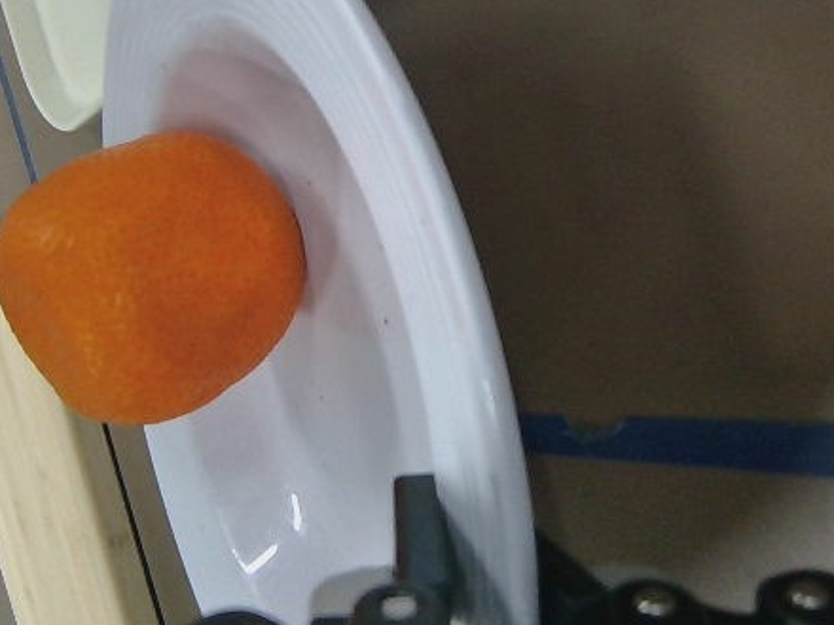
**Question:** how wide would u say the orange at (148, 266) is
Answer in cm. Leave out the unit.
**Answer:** 7.3

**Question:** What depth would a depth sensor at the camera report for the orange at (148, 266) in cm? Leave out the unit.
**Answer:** 19.7

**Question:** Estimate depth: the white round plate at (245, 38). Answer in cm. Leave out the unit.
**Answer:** 18.2

